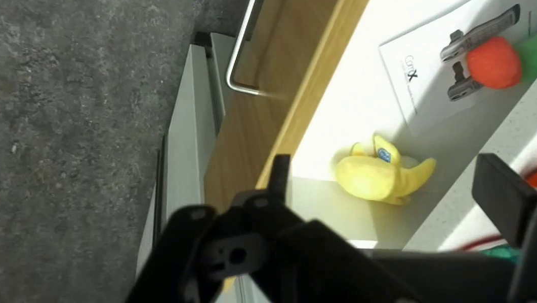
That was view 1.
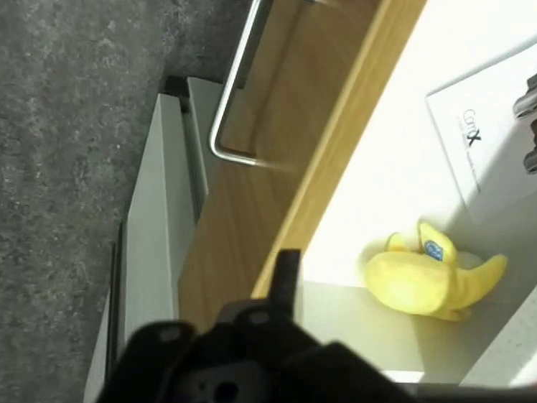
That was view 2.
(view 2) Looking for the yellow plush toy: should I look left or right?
right
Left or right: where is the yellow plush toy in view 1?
right
